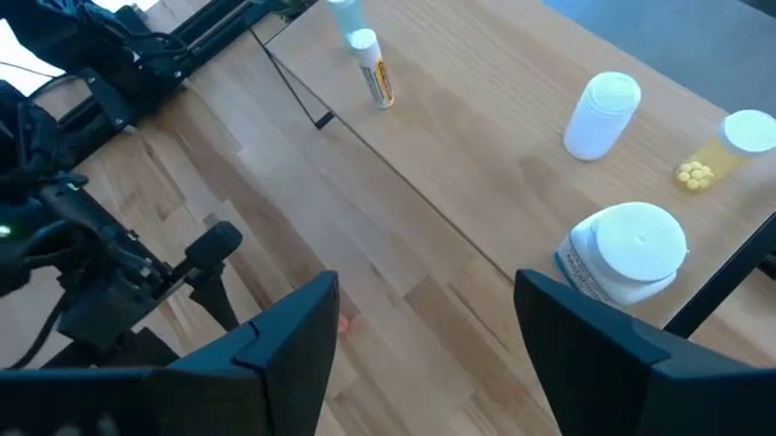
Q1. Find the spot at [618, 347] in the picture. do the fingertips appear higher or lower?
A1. higher

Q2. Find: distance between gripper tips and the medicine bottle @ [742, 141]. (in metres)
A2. 0.215 meters

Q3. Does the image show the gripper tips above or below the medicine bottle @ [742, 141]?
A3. below

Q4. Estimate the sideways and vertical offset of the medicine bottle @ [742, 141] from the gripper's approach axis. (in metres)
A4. right by 0.178 meters, up by 0.021 meters

